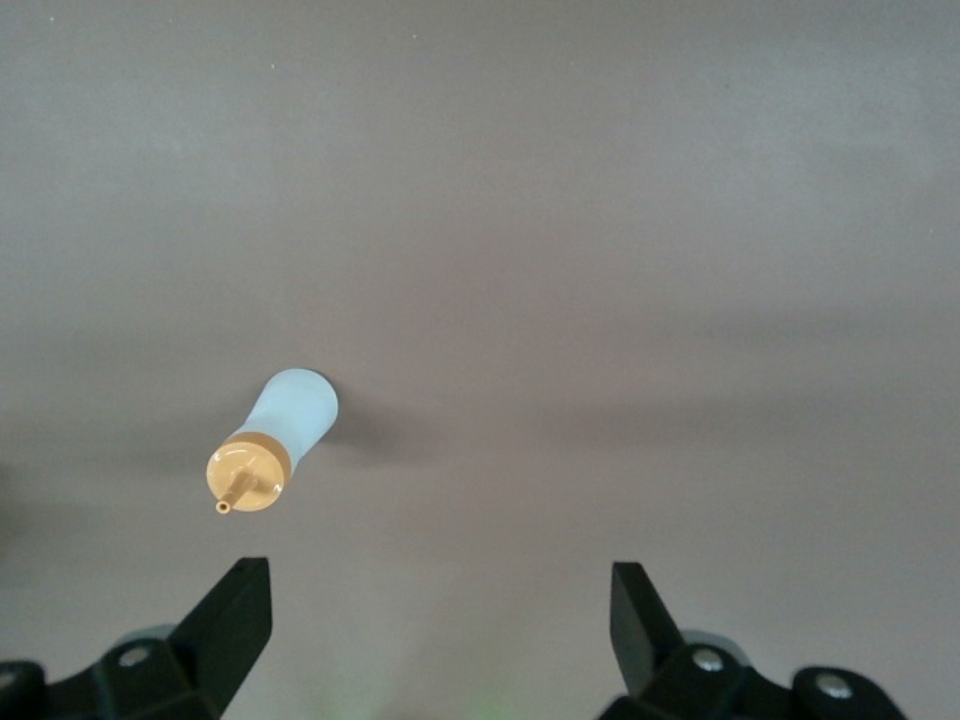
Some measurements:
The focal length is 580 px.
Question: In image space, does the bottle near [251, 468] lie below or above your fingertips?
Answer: The bottle near [251, 468] appears above the fingertips in the 2D image.

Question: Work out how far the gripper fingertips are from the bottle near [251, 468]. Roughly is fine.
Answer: Something like 11 inches.

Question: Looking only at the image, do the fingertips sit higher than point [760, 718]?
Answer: Yes.

